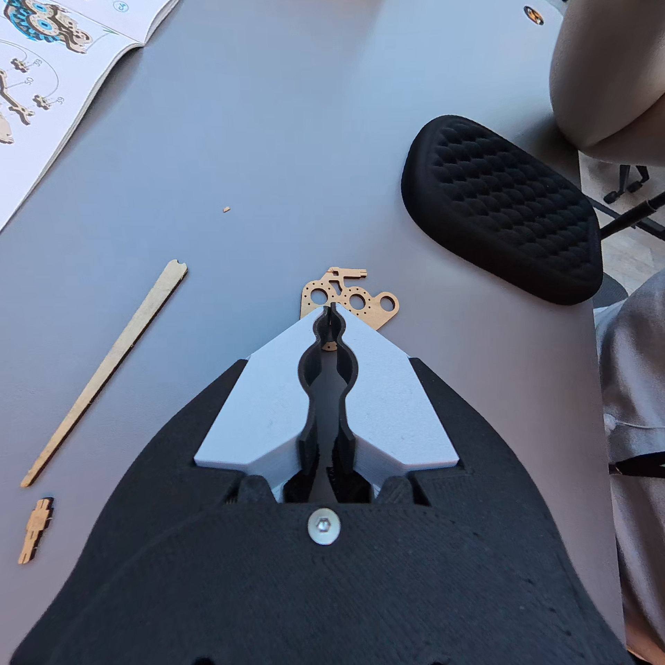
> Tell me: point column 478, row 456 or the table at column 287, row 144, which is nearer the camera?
Point column 478, row 456.
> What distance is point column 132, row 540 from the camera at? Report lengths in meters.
0.052 m.
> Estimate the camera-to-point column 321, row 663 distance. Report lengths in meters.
0.037 m.
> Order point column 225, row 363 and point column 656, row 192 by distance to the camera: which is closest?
Point column 225, row 363.
